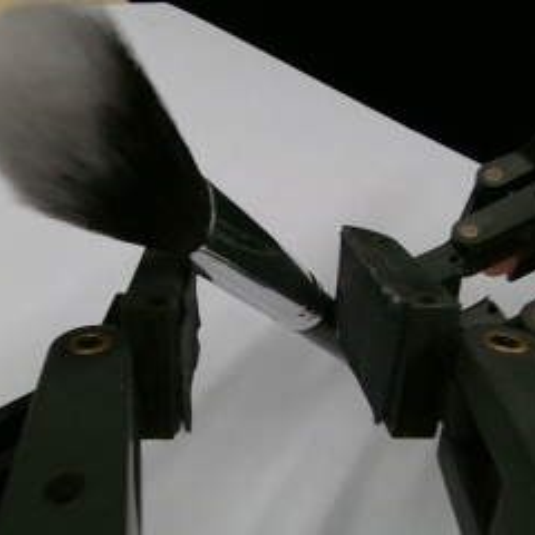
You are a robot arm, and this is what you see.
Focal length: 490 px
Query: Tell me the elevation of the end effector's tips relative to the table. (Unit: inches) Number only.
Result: 3.9
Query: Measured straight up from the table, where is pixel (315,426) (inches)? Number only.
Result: 0.0
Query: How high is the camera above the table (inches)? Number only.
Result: 6.9
